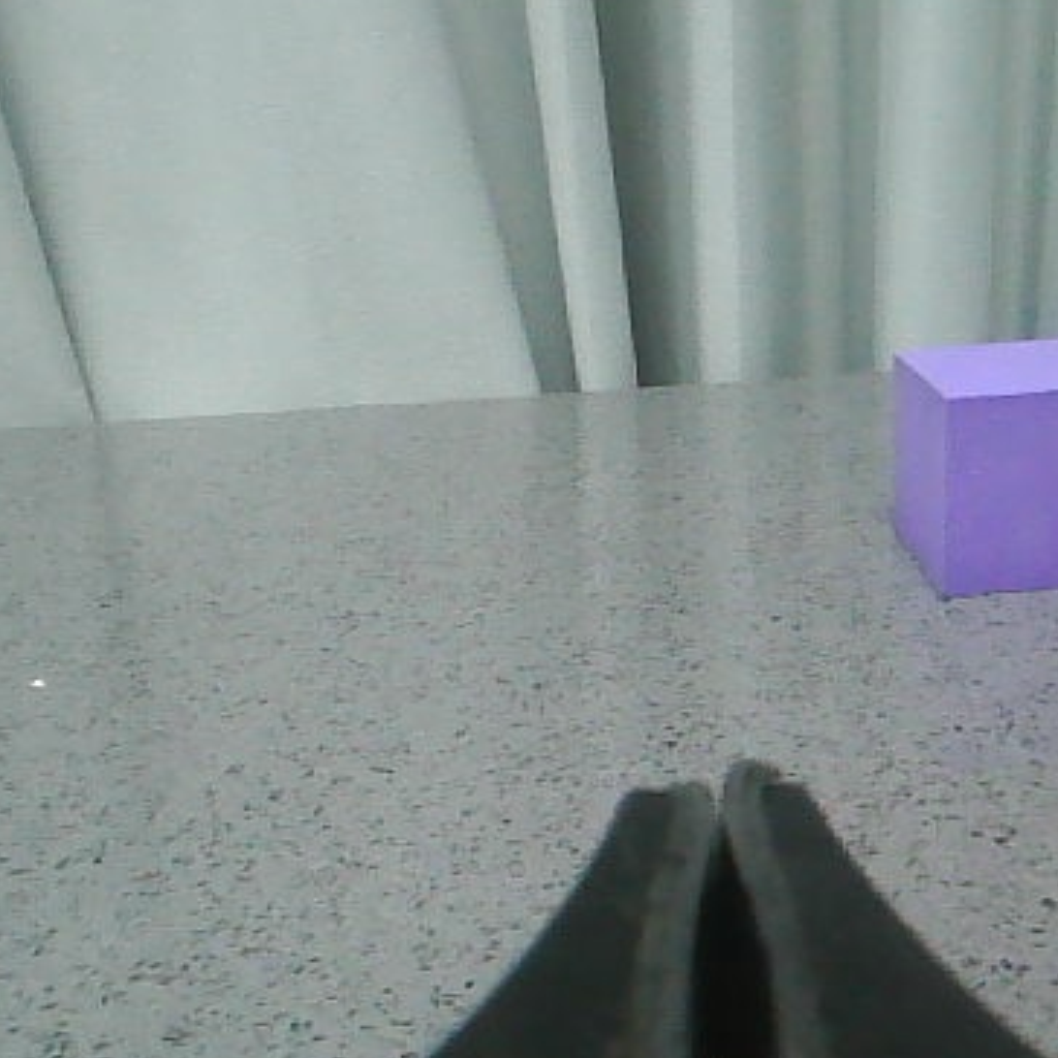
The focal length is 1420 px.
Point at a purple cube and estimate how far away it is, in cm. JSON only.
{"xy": [1021, 437], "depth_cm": 39.5}
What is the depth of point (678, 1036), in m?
0.081
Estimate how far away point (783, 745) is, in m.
0.335
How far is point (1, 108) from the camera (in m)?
0.598
